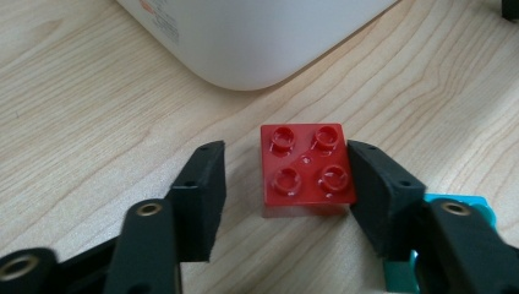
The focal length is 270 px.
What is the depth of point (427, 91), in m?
0.136
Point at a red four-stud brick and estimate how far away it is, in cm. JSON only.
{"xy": [306, 165], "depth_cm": 8.3}
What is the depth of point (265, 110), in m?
0.127
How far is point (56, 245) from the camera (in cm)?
9.8
